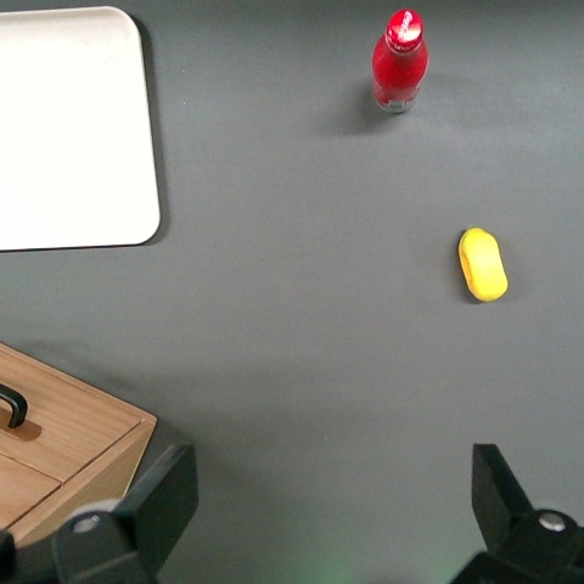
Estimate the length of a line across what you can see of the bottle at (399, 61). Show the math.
Physical span ≈ 4.7 cm
Endpoints: (372, 61), (427, 61)
Span in pixels = 427 - 372 = 55 px
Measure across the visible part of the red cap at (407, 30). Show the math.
Physical span ≈ 2.8 cm
Endpoints: (386, 30), (422, 30)
Span in pixels = 422 - 386 = 36 px
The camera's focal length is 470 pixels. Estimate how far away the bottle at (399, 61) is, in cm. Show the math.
Depth = focal length · physical span / span in pixels = 470 · 4.7 / 55 = 40.2 cm
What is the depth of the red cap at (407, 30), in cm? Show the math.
Depth = focal length · physical span / span in pixels = 470 · 2.8 / 36 = 36.6 cm
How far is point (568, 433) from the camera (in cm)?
58.7
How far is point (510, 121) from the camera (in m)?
0.534
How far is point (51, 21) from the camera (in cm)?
52.6
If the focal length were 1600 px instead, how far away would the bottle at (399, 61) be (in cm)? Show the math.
Depth = focal length · physical span / span in pixels = 1600 · 4.7 / 55 = 136.7 cm
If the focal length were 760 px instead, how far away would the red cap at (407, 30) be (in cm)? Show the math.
Depth = focal length · physical span / span in pixels = 760 · 2.8 / 36 = 59.1 cm
